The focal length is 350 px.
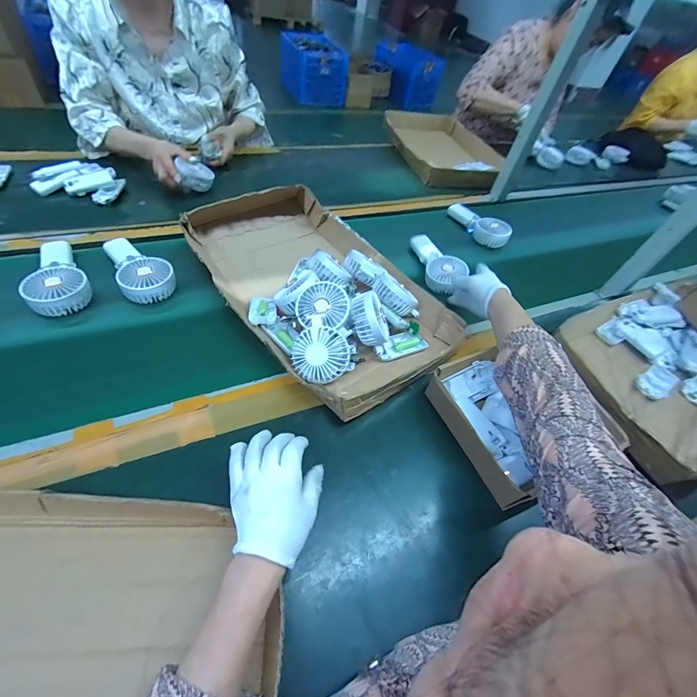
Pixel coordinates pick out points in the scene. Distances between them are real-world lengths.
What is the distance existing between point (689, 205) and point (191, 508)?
97.0 cm

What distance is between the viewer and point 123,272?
0.59m

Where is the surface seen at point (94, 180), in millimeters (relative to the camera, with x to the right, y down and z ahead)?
(-570, -376, 770)

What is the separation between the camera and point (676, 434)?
1.956 feet

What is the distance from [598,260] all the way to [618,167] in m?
0.83

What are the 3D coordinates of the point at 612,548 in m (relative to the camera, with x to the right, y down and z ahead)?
(0.178, 0.135, 0.237)

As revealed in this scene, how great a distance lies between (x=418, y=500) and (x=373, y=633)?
0.506ft

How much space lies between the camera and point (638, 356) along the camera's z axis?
0.68m

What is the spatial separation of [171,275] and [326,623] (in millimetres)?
564

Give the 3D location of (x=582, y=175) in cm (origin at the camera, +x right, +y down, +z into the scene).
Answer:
(89.6, -66.3, 132.1)

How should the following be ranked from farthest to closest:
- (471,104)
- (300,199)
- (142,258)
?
(471,104) → (300,199) → (142,258)

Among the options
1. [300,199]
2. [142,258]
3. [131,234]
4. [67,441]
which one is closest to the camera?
[67,441]

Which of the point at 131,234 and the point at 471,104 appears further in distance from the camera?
the point at 471,104

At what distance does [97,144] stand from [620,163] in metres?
1.76

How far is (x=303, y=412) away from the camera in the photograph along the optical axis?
0.52 metres

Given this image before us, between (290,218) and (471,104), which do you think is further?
(471,104)

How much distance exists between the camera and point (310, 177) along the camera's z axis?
109.4 centimetres

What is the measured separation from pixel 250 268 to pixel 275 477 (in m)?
0.47

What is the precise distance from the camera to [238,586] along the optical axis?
0.32 metres

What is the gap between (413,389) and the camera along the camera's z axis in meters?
0.58

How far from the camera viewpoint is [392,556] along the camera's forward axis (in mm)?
424

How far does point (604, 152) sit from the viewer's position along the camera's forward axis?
4.539ft

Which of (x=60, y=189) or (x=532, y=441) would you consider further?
(x=60, y=189)
